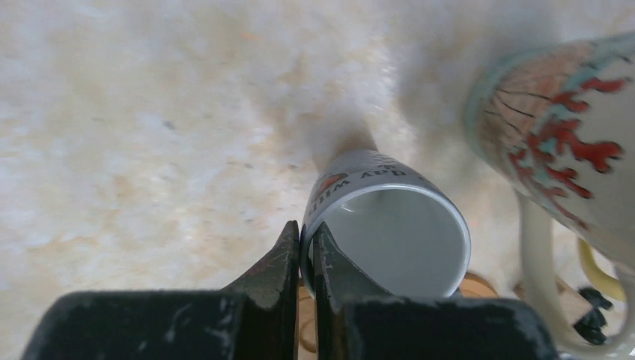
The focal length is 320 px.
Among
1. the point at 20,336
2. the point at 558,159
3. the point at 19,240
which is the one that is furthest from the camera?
the point at 20,336

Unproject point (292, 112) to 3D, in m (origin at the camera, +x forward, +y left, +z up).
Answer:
(0.205, 0.016, 0.044)

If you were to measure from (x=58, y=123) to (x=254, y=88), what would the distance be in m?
0.128

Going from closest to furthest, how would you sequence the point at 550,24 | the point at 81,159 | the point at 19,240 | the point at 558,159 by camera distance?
the point at 558,159 → the point at 550,24 → the point at 81,159 → the point at 19,240

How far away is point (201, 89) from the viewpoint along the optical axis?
19.8 centimetres

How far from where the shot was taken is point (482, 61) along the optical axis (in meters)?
0.197

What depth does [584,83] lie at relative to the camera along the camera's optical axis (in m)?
0.115

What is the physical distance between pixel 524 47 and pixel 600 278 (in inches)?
5.33

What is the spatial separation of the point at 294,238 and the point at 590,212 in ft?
0.330

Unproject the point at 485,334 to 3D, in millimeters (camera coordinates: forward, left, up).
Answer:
(31, -16, -15)

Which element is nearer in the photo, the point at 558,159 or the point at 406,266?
the point at 558,159

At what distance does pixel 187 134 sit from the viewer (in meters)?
0.208

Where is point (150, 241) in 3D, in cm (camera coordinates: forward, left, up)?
(23.6, 12.3, -4.4)

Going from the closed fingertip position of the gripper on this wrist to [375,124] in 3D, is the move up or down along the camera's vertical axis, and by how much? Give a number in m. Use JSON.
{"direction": "up", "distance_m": 0.058}

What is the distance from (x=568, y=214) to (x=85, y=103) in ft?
0.850

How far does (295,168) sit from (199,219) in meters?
0.079

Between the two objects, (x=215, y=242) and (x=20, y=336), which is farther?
(x=20, y=336)

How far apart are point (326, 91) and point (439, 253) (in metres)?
0.115

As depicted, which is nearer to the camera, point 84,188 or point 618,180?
point 618,180

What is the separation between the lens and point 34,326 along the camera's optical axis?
0.856 feet

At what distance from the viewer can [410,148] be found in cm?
21.6

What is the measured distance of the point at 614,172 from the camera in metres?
0.096

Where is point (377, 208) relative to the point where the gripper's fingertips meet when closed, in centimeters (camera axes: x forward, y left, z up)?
(5.4, -4.2, 0.4)

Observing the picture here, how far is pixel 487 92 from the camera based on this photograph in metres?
0.178

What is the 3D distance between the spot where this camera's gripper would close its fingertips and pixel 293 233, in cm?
2.6

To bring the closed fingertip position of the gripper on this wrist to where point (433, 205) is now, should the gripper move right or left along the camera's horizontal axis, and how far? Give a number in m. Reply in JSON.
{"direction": "right", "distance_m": 0.057}

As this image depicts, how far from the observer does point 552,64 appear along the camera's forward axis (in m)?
0.140
